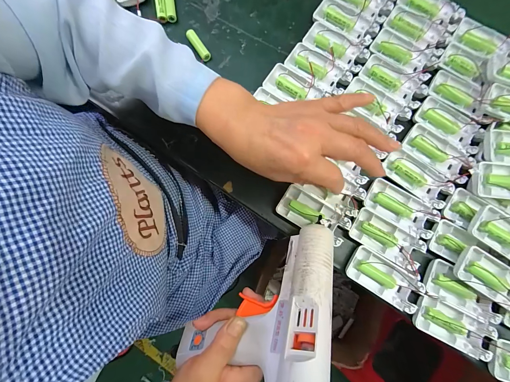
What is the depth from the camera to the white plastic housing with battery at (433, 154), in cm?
34.2
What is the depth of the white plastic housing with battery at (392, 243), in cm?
32.4
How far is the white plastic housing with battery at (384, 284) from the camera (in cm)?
31.7
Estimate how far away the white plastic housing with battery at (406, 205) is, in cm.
33.0
